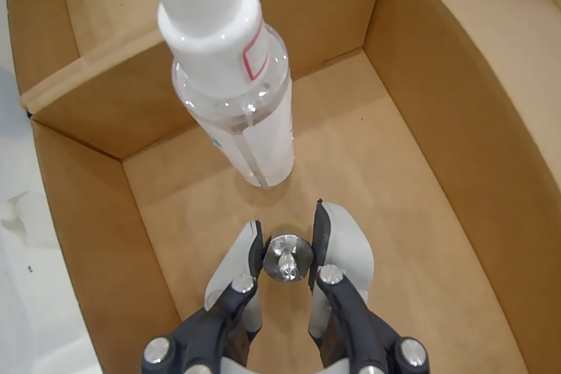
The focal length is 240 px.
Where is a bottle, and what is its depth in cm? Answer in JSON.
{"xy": [234, 85], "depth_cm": 7.0}
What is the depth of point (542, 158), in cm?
9.2
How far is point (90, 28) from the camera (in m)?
0.183
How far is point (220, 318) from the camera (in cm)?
7.5
